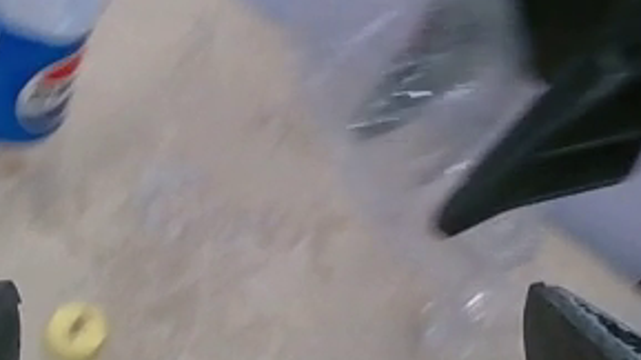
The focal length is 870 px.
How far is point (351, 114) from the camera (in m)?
0.272
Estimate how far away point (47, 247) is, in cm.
48.0
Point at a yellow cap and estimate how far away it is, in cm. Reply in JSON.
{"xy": [76, 327], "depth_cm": 45.0}
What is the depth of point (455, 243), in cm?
30.9
